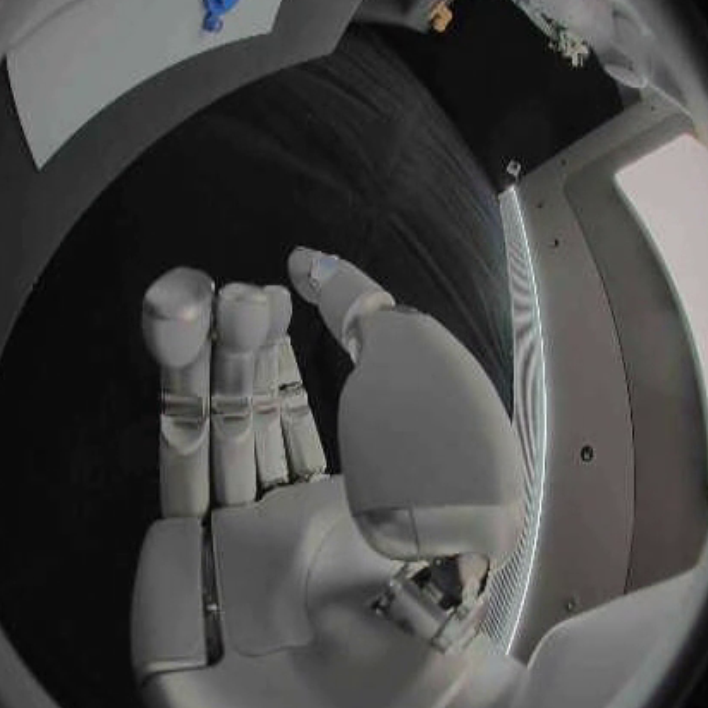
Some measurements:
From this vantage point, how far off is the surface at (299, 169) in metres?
0.671 meters
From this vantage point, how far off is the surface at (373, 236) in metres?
0.817 meters
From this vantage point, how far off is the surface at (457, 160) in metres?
1.587 meters
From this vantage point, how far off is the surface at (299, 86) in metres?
0.737 meters
